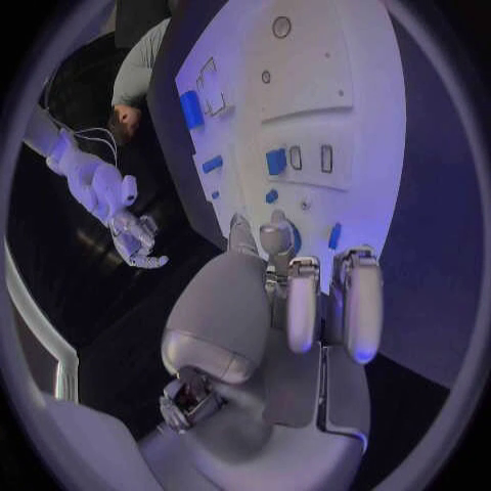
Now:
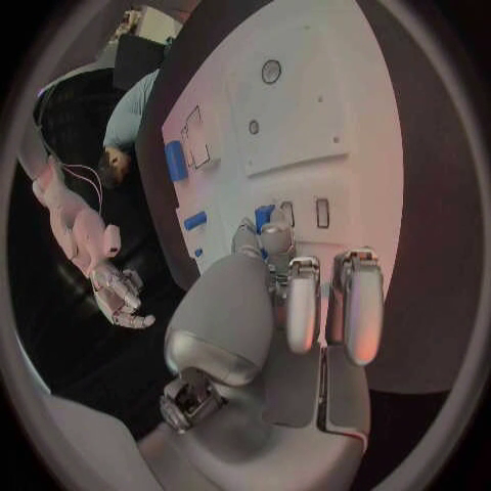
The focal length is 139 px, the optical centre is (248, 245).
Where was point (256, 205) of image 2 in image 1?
[267, 148]
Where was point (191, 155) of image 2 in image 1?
[207, 104]
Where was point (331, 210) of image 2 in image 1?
[335, 157]
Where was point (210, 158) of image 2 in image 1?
[225, 105]
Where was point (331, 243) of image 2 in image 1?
[334, 188]
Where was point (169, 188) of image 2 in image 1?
[185, 136]
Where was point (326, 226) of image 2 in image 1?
[330, 171]
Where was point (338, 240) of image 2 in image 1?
[340, 186]
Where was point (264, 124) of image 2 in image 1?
[275, 74]
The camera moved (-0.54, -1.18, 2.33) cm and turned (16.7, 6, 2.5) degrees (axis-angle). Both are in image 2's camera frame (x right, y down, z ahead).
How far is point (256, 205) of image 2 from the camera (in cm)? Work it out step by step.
Match in image 1: (267, 148)
Lens distortion: too large to triangulate
Depth ≈ 16.3 cm
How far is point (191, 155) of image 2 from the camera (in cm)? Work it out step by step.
Match in image 1: (207, 104)
Lens distortion: too large to triangulate
Depth ≈ 18.4 cm
